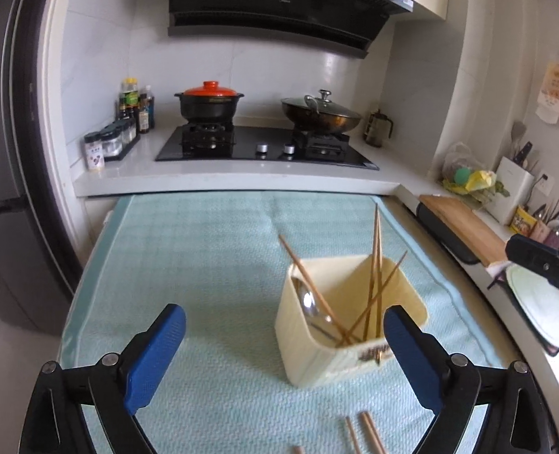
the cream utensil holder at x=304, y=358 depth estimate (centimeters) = 24.0
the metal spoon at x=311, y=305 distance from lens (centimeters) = 30.1
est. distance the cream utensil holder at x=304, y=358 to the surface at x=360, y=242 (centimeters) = 38.6
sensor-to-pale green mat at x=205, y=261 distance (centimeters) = 45.3
